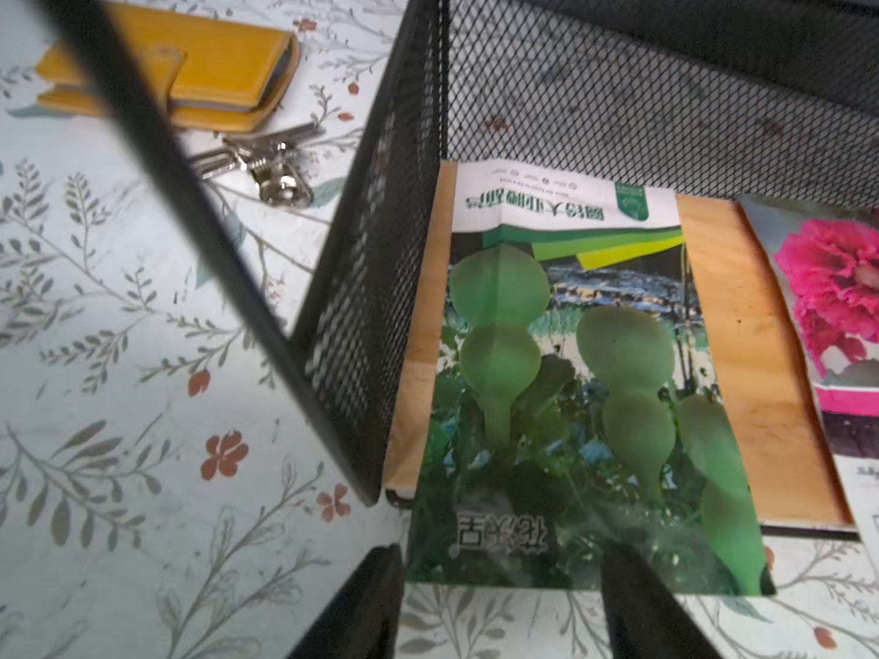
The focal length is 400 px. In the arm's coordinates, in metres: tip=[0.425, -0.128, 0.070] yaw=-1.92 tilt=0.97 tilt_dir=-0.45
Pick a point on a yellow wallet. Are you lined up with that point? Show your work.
Yellow wallet: pixel (217, 69)
Spot straight below the gripper: (478, 564)
Error right in the picture ≈ -0.142 m
Error up in the picture ≈ 0.213 m
Picture right, in the arm's axes = (cos(yaw), sin(yaw)) = (cos(-1.92), sin(-1.92)) = (-0.342, -0.940)
Picture up, in the arm's axes = (-sin(yaw), cos(yaw)) = (0.940, -0.342)
Move = error right · picture right + error up · picture up = -0.142 · (-0.342, -0.940) + 0.213 · (0.940, -0.342) = (0.249, 0.061) m
Target = tip + move = (0.425, -0.128) + (0.249, 0.061) = (0.674, -0.067) m
Distance to move = √(0.249² + 0.061²) = 0.256 m
Lined up (within 0.02 m)? 0.256 ≥ 0.02, so no
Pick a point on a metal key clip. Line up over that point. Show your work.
Metal key clip: pixel (257, 153)
Spot straight below the gripper: (478, 564)
Error right in the picture ≈ -0.117 m
Error up in the picture ≈ 0.176 m
Picture right, in the arm's axes = (cos(yaw), sin(yaw)) = (cos(-1.92), sin(-1.92)) = (-0.342, -0.940)
Picture up, in the arm's axes = (-sin(yaw), cos(yaw)) = (0.940, -0.342)
Move = error right · picture right + error up · picture up = -0.117 · (-0.342, -0.940) + 0.176 · (0.940, -0.342) = (0.205, 0.050) m
Target = tip + move = (0.425, -0.128) + (0.205, 0.050) = (0.630, -0.078) m
Distance to move = √(0.205² + 0.050²) = 0.211 m
Lined up before moving (within 0.02 m)? 0.211 ≥ 0.02, so no
